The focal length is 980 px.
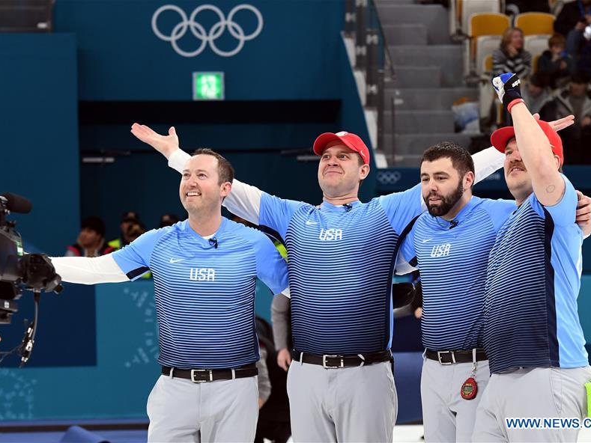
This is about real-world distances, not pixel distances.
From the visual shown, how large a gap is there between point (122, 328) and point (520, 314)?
6.06 metres

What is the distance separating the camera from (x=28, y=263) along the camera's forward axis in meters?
4.49

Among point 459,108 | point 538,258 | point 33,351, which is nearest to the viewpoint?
point 538,258

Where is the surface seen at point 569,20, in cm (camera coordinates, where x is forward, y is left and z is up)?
(1434, -400, 293)

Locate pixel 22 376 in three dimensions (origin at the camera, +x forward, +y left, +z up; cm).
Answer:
(966, 269, -153)

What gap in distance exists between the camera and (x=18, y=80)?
1344 centimetres

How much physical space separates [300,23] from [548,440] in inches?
429

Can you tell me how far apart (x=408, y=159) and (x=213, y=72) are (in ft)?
11.6

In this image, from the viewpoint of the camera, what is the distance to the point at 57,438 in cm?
882

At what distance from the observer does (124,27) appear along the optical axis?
46.6 ft

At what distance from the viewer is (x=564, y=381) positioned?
14.2 ft

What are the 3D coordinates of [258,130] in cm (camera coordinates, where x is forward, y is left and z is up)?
(1538, 59, 143)

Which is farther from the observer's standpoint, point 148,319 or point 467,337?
point 148,319

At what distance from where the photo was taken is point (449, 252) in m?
5.08

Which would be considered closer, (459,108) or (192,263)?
(192,263)

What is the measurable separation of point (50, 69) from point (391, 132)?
4808 mm

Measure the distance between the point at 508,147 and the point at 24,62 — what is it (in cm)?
996

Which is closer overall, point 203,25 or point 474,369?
point 474,369

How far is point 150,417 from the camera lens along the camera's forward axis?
500cm

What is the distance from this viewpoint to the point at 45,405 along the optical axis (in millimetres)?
9689

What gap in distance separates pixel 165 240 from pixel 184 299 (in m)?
0.39

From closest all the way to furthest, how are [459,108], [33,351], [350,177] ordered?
[350,177], [33,351], [459,108]

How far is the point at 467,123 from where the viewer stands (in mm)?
13068
